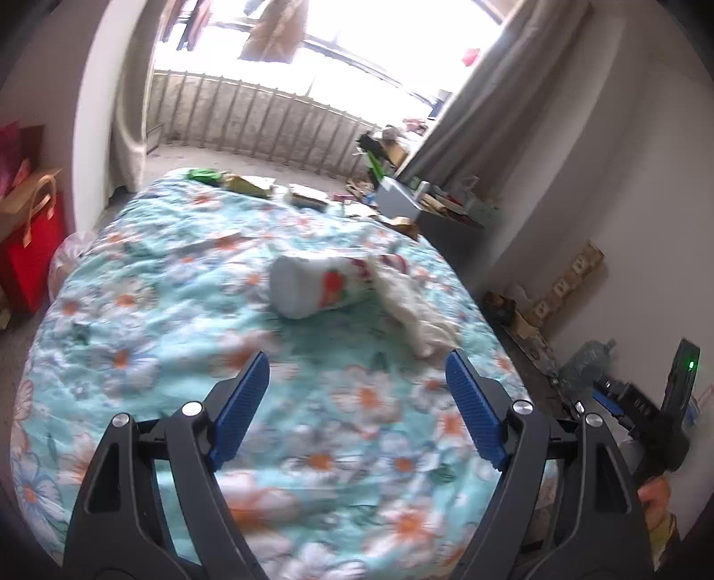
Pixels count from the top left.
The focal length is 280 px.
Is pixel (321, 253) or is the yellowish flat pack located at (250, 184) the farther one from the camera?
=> Looking at pixel (321, 253) and the yellowish flat pack located at (250, 184), the one further back is the yellowish flat pack located at (250, 184).
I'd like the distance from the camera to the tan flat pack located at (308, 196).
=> The range from the camera to the tan flat pack located at (308, 196) is 458 mm.
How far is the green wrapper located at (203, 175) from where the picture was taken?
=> The green wrapper located at (203, 175) appears at a camera distance of 387 mm.
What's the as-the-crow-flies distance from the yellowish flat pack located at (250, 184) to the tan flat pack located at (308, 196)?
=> From the yellowish flat pack located at (250, 184) to the tan flat pack located at (308, 196) it is 105 mm.
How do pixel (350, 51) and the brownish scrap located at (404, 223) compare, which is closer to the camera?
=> Of pixel (350, 51) and the brownish scrap located at (404, 223), the camera is closer to the brownish scrap located at (404, 223).
